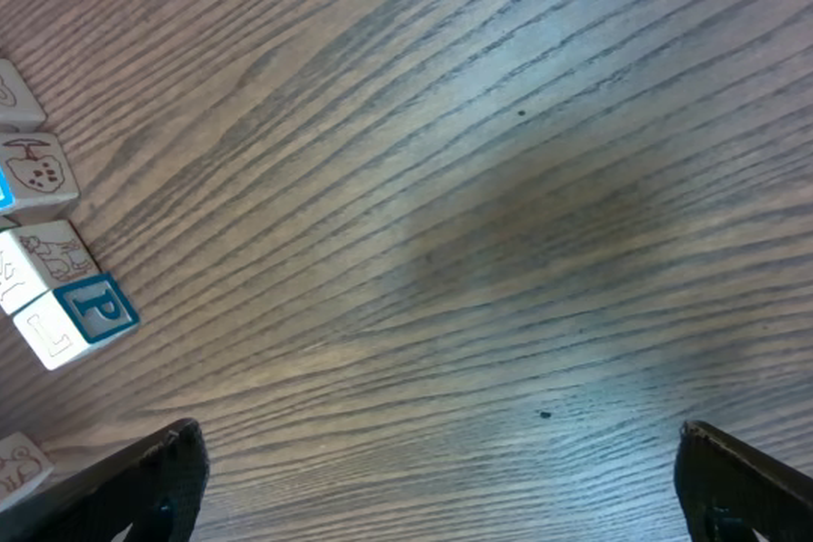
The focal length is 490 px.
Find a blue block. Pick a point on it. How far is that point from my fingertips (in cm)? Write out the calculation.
Where the fingertips would meet: at (437, 448), depth ≈ 9.5 cm
Blue block: at (92, 300), depth ≈ 22.3 cm
Ahead = object depth − fingertip depth = 22.3 − 9.5 = 12.8 cm
Right of the fingertips ≈ -15.9 cm
Down from the fingertips ≈ -2.0 cm
Total distance = √(ahead² + right² + down²) = √(12.8² + (-15.9)² + (-2.0)²) = 20.5 cm
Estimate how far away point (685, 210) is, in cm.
17.3
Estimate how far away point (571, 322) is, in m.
0.192
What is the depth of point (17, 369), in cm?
26.9
